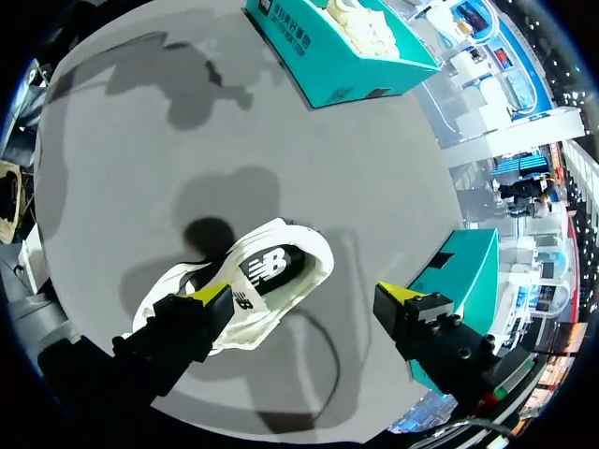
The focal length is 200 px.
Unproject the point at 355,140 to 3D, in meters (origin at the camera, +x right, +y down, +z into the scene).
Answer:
(0.093, -0.135, 0.333)

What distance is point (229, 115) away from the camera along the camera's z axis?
0.849 feet

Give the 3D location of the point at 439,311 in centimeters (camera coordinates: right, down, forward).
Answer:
(5.6, 4.0, 6.0)

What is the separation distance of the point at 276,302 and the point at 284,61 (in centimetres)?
39.1

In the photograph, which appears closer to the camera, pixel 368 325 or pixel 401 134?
pixel 368 325

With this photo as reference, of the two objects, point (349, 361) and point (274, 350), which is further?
point (349, 361)

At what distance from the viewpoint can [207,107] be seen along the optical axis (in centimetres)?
24.6

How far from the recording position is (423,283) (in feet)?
1.125

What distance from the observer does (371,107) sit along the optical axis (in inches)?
14.03

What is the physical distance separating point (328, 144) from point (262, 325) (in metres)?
0.279

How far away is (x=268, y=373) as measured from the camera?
25.2 cm

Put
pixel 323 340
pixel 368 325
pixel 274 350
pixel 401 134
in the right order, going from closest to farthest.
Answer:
pixel 274 350, pixel 323 340, pixel 368 325, pixel 401 134

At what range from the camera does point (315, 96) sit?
0.930 feet

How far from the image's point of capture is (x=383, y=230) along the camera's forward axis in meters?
0.343

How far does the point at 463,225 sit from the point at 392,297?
600mm

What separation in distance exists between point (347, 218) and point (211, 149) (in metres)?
0.235

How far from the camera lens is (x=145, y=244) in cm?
20.7
